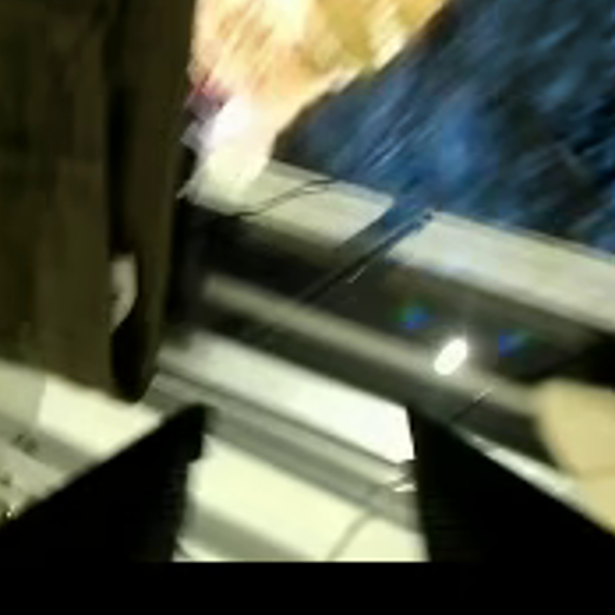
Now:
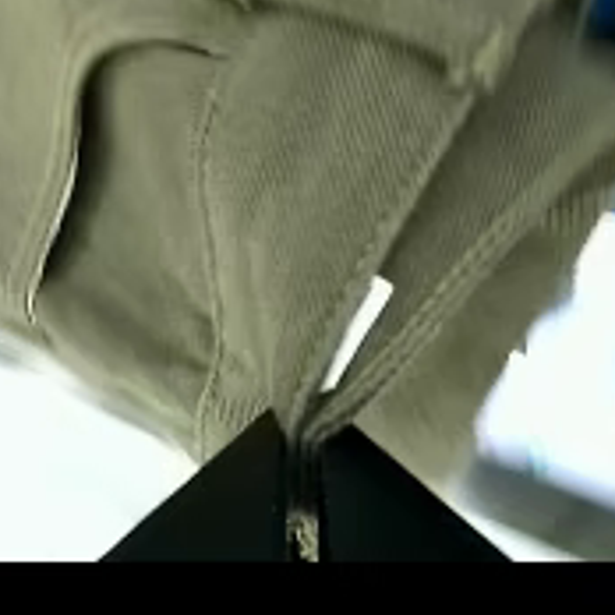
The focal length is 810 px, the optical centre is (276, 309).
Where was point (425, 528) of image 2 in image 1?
on the gripper
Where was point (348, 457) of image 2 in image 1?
on the gripper
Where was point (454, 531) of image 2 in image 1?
on the gripper
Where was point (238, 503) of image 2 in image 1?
on the gripper
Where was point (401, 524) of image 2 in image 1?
on the gripper
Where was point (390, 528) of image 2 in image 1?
on the gripper
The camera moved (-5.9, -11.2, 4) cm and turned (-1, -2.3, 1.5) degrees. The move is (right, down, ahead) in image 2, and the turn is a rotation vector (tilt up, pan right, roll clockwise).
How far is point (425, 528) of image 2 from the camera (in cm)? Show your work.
In image 1: it moves with the camera, so can't triangulate
Estimated depth: about 11.0 cm
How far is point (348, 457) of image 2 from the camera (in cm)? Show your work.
In image 1: it moves with the camera, so can't triangulate
Estimated depth: about 13.3 cm
